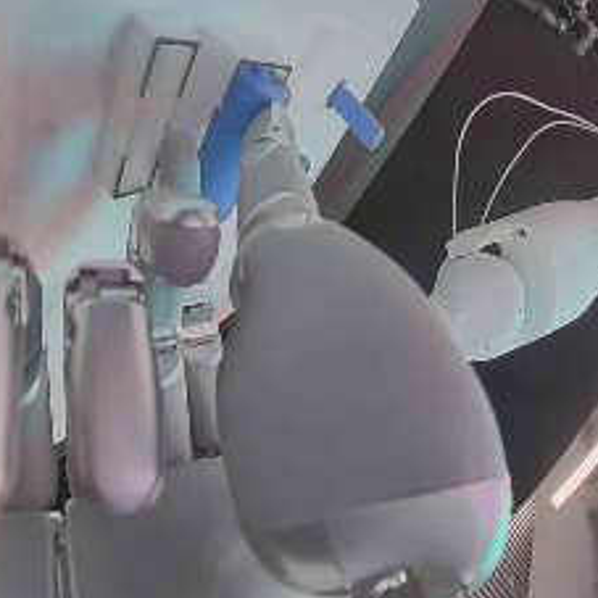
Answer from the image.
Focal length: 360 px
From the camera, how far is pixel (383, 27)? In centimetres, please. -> Its depth is about 23.9 cm.
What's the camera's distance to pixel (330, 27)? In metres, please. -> Looks like 0.180 m.
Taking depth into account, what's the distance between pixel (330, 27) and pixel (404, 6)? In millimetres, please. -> I get 116 mm.
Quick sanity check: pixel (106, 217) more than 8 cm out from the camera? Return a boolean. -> True
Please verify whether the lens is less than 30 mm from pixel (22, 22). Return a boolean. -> False
